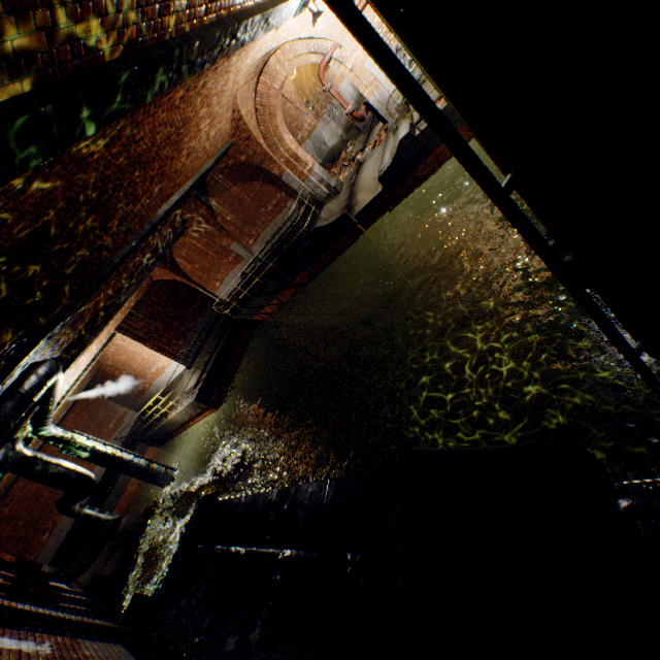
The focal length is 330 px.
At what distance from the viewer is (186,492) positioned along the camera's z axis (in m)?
15.0

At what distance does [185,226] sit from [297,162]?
6009 millimetres

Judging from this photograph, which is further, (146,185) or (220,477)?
(220,477)

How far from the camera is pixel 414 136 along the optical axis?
9758 mm

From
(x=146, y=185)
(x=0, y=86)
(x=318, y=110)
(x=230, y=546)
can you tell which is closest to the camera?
(x=0, y=86)

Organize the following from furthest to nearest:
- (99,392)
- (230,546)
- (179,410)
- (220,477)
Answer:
(99,392) → (220,477) → (179,410) → (230,546)

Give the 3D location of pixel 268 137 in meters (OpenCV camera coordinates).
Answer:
(-2.36, -7.39, 12.67)

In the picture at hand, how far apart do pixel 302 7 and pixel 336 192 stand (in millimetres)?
6070

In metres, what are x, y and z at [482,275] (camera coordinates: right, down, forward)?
(5.37, -1.91, 11.65)

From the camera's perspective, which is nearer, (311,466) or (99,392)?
(311,466)

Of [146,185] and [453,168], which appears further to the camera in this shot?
[453,168]

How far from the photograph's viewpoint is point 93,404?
2258 cm

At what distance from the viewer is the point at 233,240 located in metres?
16.8

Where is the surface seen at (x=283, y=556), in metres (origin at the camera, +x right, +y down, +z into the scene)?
(-0.59, 2.86, 4.16)

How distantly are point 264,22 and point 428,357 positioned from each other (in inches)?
407

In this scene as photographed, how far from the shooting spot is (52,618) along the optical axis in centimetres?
474

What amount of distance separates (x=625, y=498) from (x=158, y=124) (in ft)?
26.5

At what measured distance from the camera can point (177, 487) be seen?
48.6ft

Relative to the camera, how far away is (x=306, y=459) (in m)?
14.5

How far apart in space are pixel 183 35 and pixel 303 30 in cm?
761

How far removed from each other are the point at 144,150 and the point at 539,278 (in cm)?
1068

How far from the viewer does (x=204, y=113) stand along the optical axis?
8367mm

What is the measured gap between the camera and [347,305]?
51.6 ft
